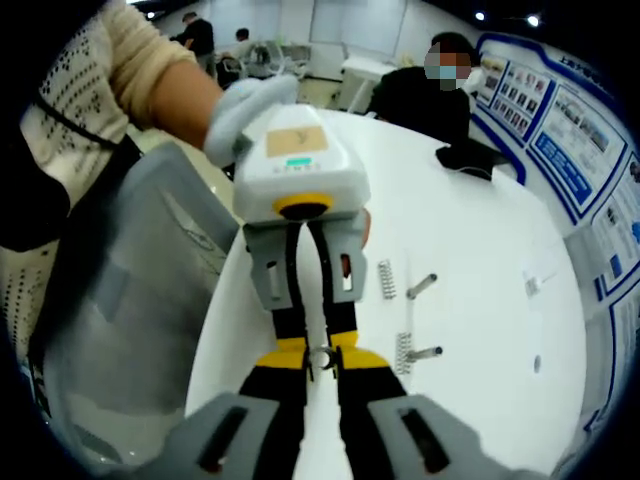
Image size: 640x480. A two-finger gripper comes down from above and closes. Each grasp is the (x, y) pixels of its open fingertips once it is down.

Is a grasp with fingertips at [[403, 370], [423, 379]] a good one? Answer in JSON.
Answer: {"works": false, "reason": "misses"}

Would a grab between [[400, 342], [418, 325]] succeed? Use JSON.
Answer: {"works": false, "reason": "misses"}

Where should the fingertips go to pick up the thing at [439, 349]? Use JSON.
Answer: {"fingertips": [[413, 363], [432, 346]]}

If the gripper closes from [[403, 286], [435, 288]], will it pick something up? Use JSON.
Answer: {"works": true}

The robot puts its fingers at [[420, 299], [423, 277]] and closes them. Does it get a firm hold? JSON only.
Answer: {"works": true}

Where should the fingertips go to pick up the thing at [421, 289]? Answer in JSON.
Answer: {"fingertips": [[420, 298], [422, 277]]}

